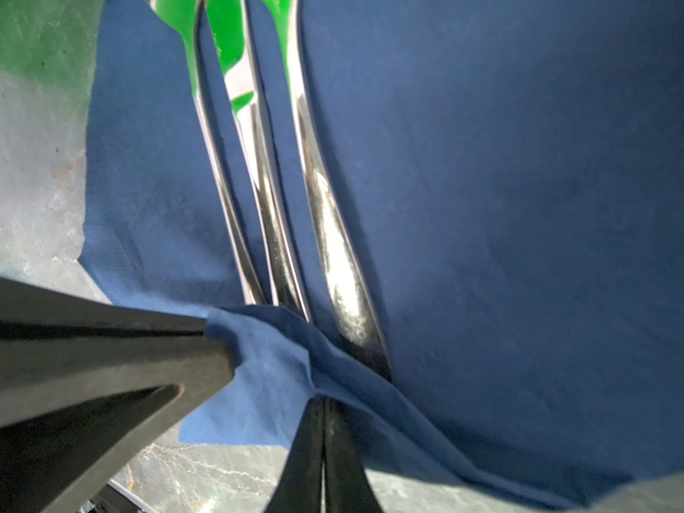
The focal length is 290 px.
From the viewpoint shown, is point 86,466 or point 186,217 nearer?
point 86,466

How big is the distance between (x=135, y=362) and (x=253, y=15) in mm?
95

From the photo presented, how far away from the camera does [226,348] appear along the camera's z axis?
93 millimetres

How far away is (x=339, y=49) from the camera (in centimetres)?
7.2

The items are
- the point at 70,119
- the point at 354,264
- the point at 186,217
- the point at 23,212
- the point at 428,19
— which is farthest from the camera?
the point at 23,212

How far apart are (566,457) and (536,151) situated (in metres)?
0.071

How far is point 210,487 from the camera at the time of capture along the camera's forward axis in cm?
17.5

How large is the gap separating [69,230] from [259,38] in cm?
17.4

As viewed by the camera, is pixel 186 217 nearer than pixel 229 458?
Yes

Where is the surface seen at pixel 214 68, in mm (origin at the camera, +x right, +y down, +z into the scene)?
(-41, -56, 89)

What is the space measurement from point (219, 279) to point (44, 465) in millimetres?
70

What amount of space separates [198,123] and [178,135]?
0.012m

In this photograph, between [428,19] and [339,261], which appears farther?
[339,261]

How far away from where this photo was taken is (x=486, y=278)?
74 millimetres

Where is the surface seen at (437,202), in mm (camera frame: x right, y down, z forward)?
(23, -13, 73)

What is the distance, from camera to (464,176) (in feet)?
0.227

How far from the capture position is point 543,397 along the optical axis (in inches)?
3.00

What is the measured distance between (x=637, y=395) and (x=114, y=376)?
0.401 ft

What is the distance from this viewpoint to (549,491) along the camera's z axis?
79 millimetres

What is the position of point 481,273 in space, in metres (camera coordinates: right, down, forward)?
(0.034, 0.004, 0.074)

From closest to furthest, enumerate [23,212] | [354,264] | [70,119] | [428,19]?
[428,19] < [354,264] < [70,119] < [23,212]

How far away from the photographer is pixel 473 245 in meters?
0.073

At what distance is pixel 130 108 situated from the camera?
0.362 feet
